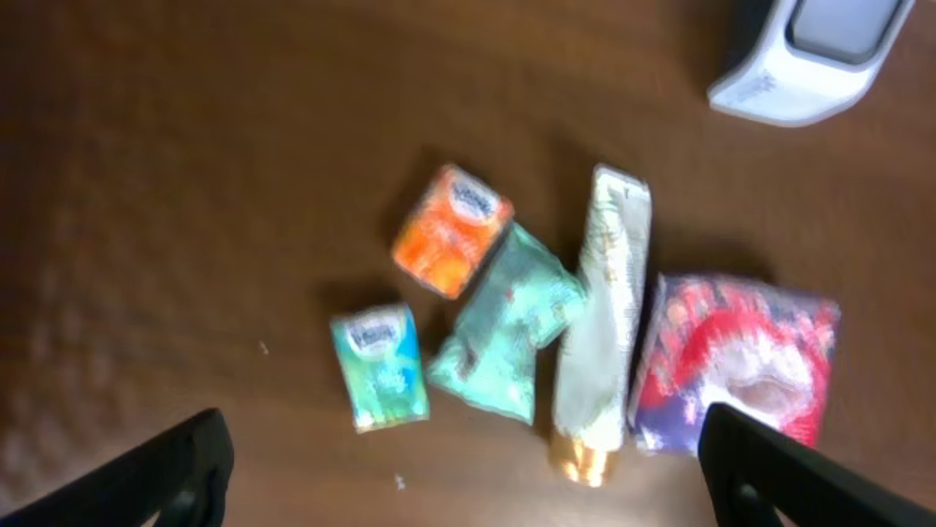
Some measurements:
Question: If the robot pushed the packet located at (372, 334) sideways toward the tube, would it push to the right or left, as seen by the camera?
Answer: right

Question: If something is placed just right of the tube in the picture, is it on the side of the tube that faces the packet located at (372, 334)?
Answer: no

